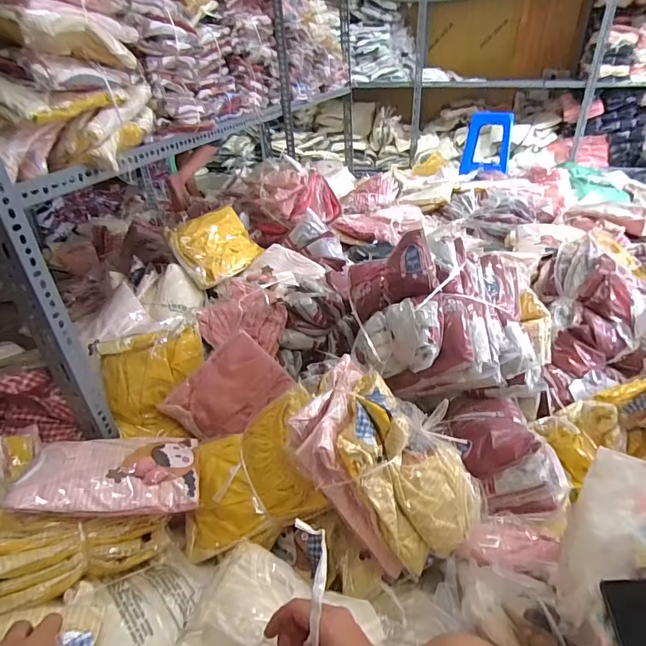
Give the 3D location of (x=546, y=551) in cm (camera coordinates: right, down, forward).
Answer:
(31.6, 32.3, 60.1)

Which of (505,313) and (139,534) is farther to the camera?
(505,313)

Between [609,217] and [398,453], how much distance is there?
150.2cm

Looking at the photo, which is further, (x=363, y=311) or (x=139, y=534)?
(x=363, y=311)

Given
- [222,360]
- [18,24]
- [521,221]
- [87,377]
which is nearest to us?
[18,24]

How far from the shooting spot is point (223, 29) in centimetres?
120.9

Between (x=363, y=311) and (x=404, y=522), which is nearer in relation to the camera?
(x=404, y=522)

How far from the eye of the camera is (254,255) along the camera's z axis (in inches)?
51.27

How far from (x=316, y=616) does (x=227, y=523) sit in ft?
1.054

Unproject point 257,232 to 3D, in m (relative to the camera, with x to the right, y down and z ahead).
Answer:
(-0.227, -0.311, 1.461)

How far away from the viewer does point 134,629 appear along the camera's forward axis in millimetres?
567

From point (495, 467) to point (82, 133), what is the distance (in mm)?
920

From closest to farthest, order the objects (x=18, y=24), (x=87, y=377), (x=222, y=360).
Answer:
(x=18, y=24)
(x=87, y=377)
(x=222, y=360)

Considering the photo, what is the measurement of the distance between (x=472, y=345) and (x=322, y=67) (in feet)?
5.851

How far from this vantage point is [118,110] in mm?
793

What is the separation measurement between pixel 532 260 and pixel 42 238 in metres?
2.495

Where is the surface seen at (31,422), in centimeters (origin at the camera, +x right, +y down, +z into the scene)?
(-65.6, 22.3, 95.6)

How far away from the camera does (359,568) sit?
0.669m

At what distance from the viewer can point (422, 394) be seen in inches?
34.77

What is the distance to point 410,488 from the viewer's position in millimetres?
635

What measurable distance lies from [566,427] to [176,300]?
38.17 inches

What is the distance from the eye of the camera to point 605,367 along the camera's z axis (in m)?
1.013

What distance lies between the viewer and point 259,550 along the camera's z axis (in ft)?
1.986
